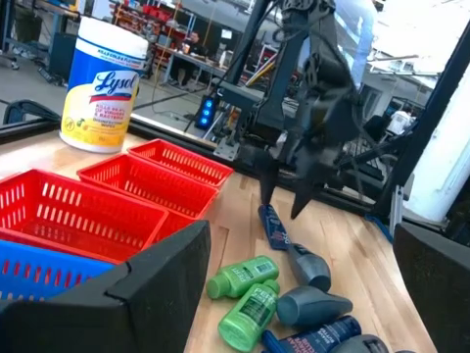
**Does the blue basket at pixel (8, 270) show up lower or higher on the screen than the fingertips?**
In the image, the blue basket at pixel (8, 270) appears lower than the fingertips.

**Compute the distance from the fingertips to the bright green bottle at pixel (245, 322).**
The separation between the fingertips and the bright green bottle at pixel (245, 322) measures 197 millimeters.

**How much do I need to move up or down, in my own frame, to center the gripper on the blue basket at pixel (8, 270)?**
Viewed through the wrist-mounted camera, the blue basket at pixel (8, 270) is displaced vertically from the gripper's boresight by 87 millimeters down.

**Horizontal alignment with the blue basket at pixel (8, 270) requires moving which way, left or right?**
The blue basket at pixel (8, 270) is positioned to the gripper's left.

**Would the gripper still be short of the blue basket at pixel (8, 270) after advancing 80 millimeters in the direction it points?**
yes

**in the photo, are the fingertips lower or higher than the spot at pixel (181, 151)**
The fingertips are lower in the photo.

